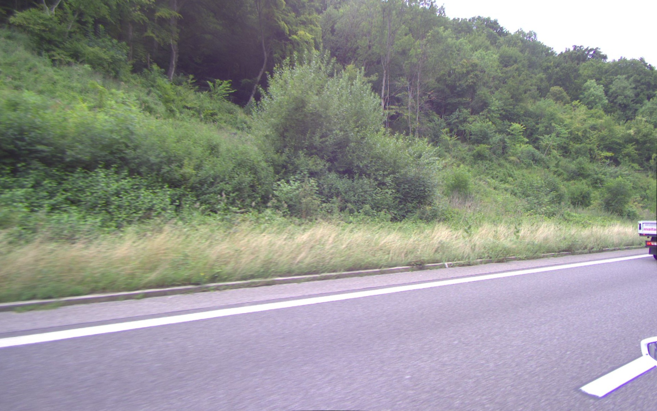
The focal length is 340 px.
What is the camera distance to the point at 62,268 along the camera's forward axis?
17.5ft

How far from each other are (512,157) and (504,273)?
2384 inches

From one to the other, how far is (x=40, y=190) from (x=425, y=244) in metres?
9.67

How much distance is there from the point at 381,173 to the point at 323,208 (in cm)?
488

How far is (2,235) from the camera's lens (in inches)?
255

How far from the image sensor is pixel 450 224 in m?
14.2

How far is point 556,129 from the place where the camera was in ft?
243

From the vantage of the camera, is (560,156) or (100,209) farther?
(560,156)

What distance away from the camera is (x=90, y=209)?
8.12 metres

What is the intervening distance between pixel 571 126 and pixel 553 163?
16.4 meters

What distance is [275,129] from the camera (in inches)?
574

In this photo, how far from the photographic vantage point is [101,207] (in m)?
8.25

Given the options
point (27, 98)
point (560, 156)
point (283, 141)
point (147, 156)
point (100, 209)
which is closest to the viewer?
point (100, 209)

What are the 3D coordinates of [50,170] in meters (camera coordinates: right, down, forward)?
(-6.90, -0.89, 8.29)

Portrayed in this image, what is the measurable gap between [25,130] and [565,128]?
8867cm

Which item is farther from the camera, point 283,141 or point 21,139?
point 283,141

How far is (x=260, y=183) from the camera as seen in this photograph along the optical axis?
11899 millimetres

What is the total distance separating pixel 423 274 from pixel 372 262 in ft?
3.97

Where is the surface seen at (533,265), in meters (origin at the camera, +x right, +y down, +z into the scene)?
(5.55, 1.52, 9.22)

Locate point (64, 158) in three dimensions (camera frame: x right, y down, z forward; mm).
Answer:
(-6553, -1163, 8296)

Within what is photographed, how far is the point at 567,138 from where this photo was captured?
72.8 metres

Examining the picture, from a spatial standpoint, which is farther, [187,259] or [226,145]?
[226,145]

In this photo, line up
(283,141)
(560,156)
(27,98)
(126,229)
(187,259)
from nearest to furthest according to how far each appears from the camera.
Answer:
(187,259)
(126,229)
(27,98)
(283,141)
(560,156)
